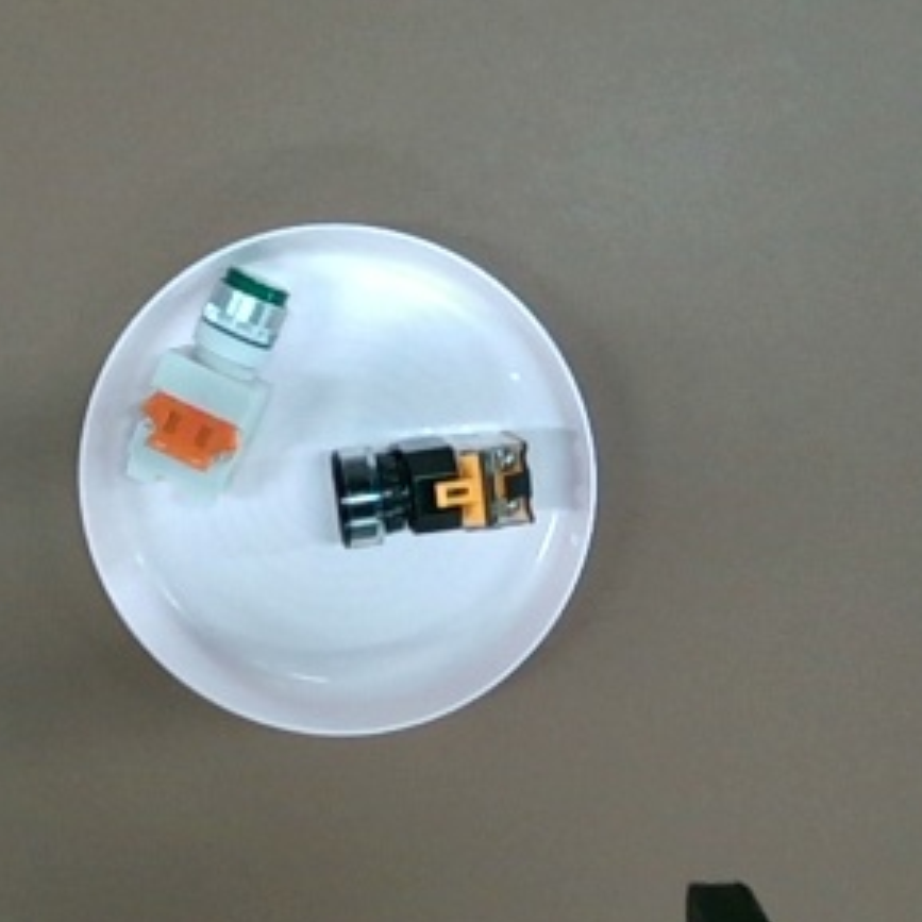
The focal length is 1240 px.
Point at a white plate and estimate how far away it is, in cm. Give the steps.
Position in the image: (336, 646)
Endpoints: (78, 480), (598, 480)
Apparent size = 598 − 78 = 520 px
Actual size ≈ 18.6 cm
Depth = focal length × actual size / apparent size = 1240 × 18.6 / 520 = 44.4 cm
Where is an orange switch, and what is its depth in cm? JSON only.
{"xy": [441, 496], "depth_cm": 41.9}
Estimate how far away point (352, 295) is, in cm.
44.3
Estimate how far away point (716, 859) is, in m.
0.470
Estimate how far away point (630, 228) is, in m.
0.438
